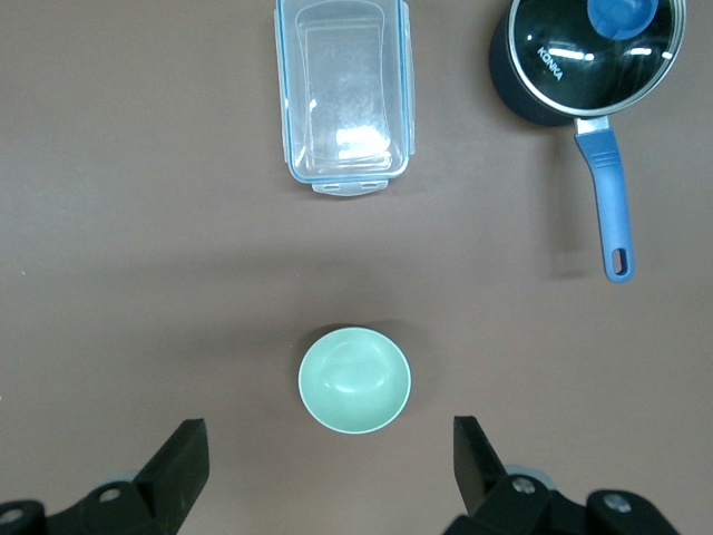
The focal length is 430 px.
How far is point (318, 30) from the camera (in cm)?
44.6
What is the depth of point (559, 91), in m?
0.452
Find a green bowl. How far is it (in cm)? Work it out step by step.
Pixel: (354, 373)
Edges: (299, 380), (410, 380)
Span in the image = 410 - 299 = 111 px
Real span ~ 13.8 cm
Distance = focal length * real span / span in the image = 430 * 13.8 / 111 = 53.5 cm
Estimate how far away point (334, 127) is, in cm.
45.5
